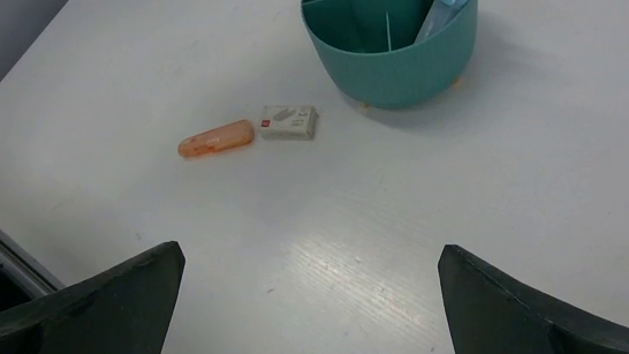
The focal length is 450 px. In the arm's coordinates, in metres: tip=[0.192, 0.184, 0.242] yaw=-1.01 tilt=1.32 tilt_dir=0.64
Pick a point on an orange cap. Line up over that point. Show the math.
Orange cap: at (237, 134)
Going straight down, the gripper lands at: (412, 343)
Gap right in the image ≈ -0.159 m
Gap up in the image ≈ 0.207 m
Image right, in the arm's axes = (cos(yaw), sin(yaw)) = (cos(-1.01), sin(-1.01)) = (0.532, -0.847)
Image up, in the arm's axes = (-sin(yaw), cos(yaw)) = (0.847, 0.532)
Move = gap right · image right + gap up · image up = -0.159 · (0.532, -0.847) + 0.207 · (0.847, 0.532) = (0.091, 0.245) m
New position = tip + move = (0.192, 0.184) + (0.091, 0.245) = (0.283, 0.429) m
Length of the move = √(0.091² + 0.245²) = 0.261 m
Lined up already (within 0.02 m)? 0.261 ≥ 0.02, so no
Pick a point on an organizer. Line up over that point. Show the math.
Organizer: at (363, 28)
Going straight down, the gripper lands at: (412, 343)
Gap right in the image ≈ -0.012 m
Gap up in the image ≈ 0.254 m
Image right, in the arm's axes = (cos(yaw), sin(yaw)) = (cos(-1.01), sin(-1.01)) = (0.532, -0.847)
Image up, in the arm's axes = (-sin(yaw), cos(yaw)) = (0.847, 0.532)
Move = gap right · image right + gap up · image up = -0.012 · (0.532, -0.847) + 0.254 · (0.847, 0.532) = (0.209, 0.145) m
New position = tip + move = (0.192, 0.184) + (0.209, 0.145) = (0.401, 0.329) m
Length of the move = √(0.209² + 0.145²) = 0.254 m
Lined up already (within 0.02 m)? 0.254 ≥ 0.02, so no
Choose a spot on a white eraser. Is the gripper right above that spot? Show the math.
White eraser: at (281, 122)
Going straight down, the gripper lands at: (412, 343)
Gap right in the image ≈ -0.110 m
Gap up in the image ≈ 0.210 m
Image right, in the arm's axes = (cos(yaw), sin(yaw)) = (cos(-1.01), sin(-1.01)) = (0.532, -0.847)
Image up, in the arm's axes = (-sin(yaw), cos(yaw)) = (0.847, 0.532)
Move = gap right · image right + gap up · image up = -0.110 · (0.532, -0.847) + 0.210 · (0.847, 0.532) = (0.119, 0.205) m
New position = tip + move = (0.192, 0.184) + (0.119, 0.205) = (0.311, 0.389) m
Length of the move = √(0.119² + 0.205²) = 0.237 m
Lined up (within 0.02 m)? 0.237 ≥ 0.02, so no
